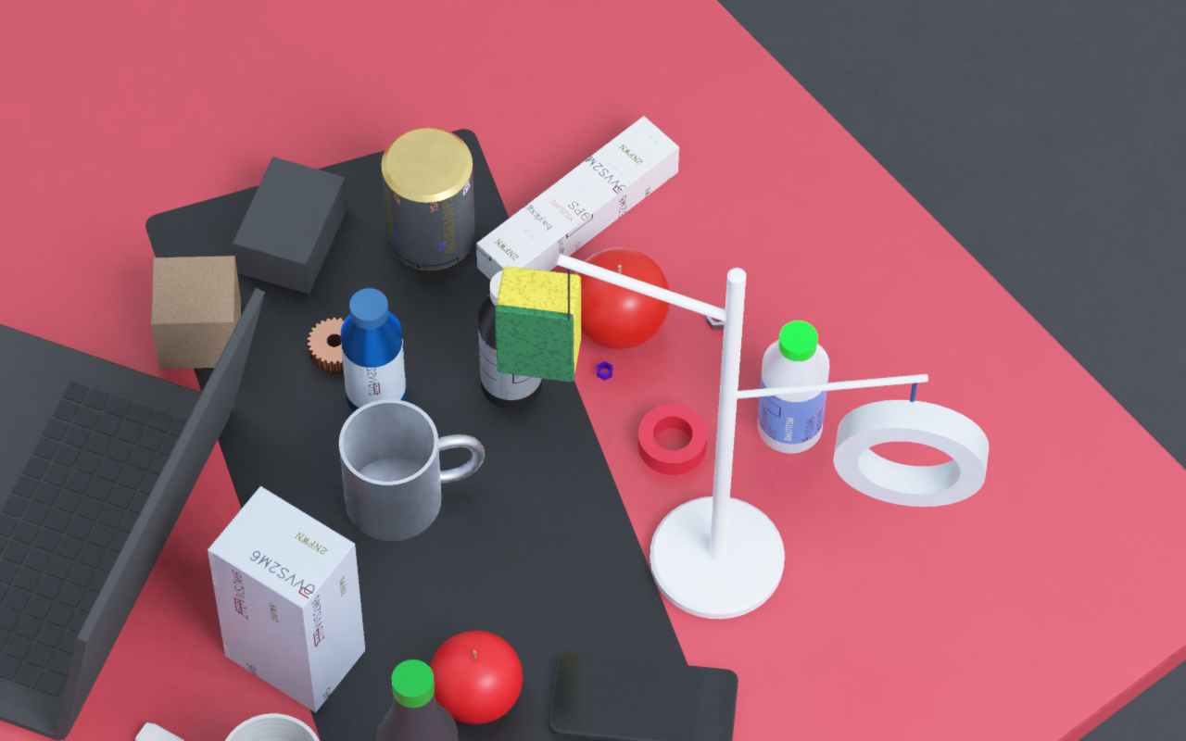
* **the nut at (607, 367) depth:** 3.1 m
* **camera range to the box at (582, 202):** 3.2 m
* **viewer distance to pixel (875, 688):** 3.0 m
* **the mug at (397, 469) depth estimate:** 3.1 m
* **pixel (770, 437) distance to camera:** 3.1 m
